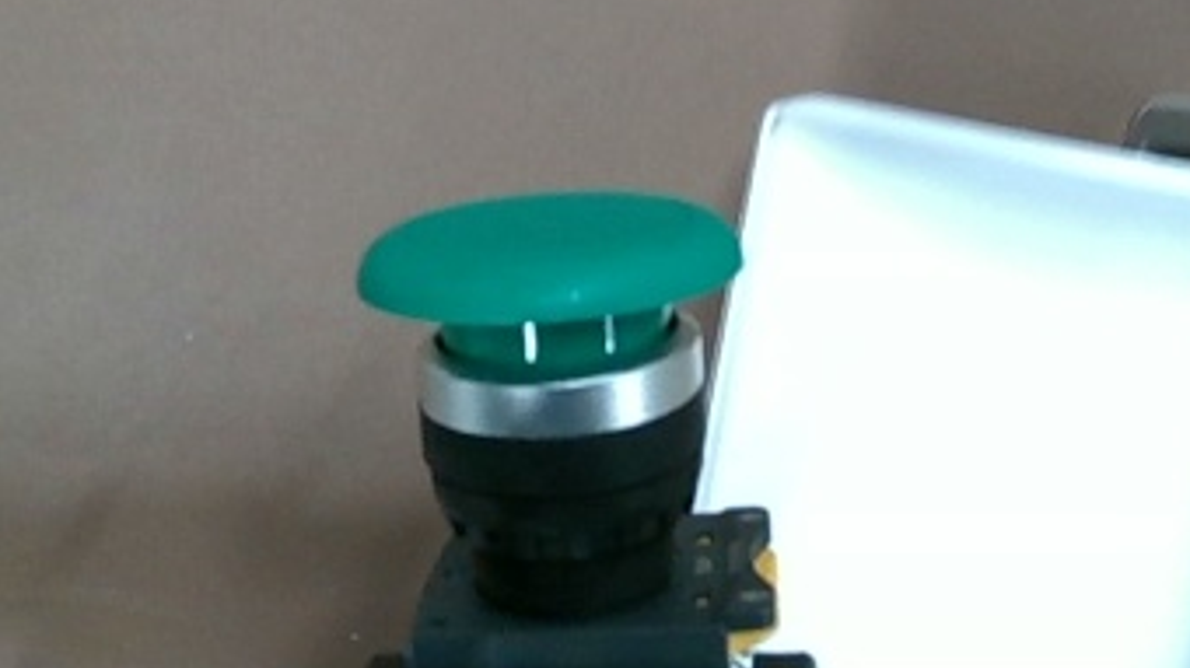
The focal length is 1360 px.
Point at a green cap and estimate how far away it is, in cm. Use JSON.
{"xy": [540, 285], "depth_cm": 13.5}
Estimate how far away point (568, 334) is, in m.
0.138
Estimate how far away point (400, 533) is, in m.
0.424
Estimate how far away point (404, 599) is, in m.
0.428
